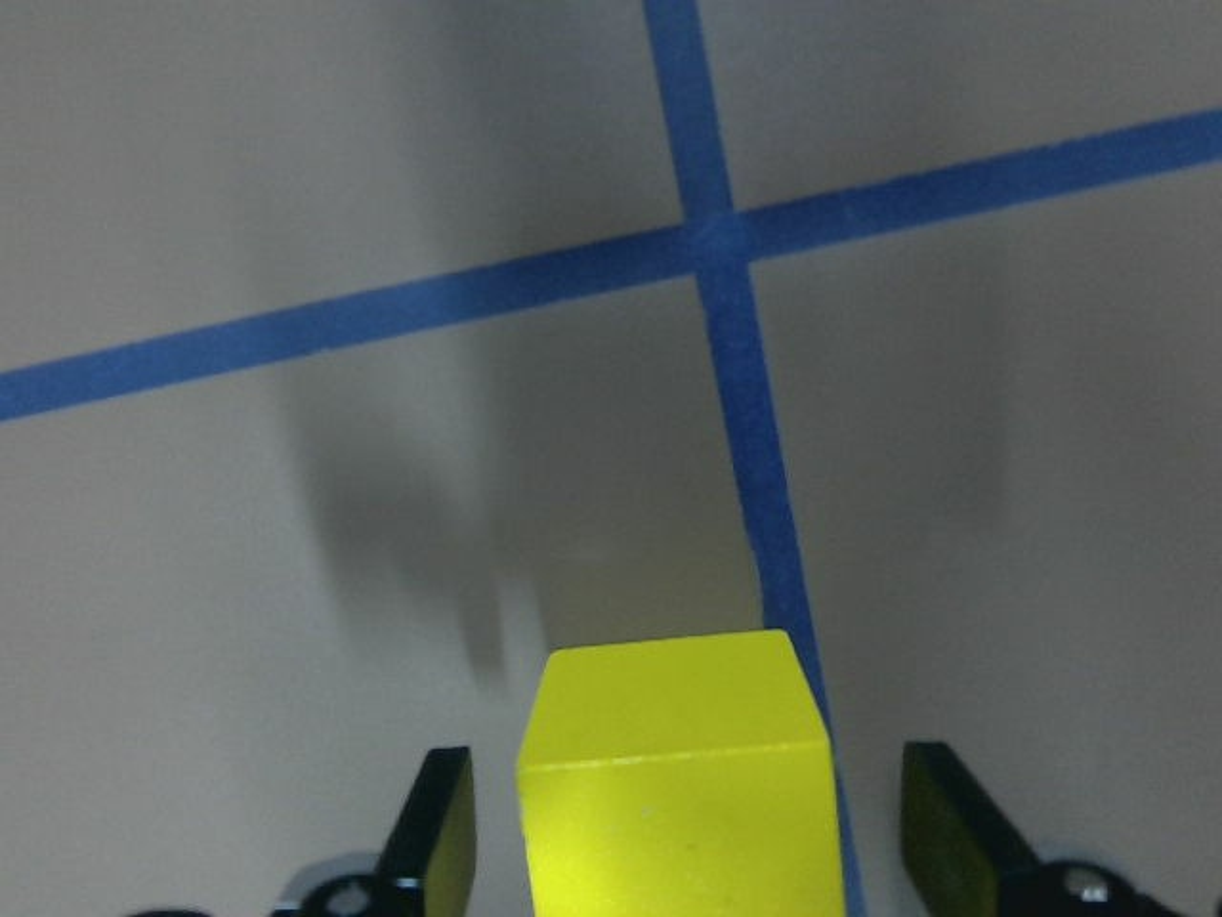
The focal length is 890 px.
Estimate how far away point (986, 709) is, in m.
0.185
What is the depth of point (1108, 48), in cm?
16.4
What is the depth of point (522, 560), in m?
0.184
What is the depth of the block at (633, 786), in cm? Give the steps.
Actual size ≈ 4.9 cm
Edges: (520, 795), (833, 771)
Apparent size = √((833 − 520)² + (795 − 771)²) = 314 px
Depth = focal length × actual size / apparent size = 890 × 4.9 / 314 = 13.9 cm
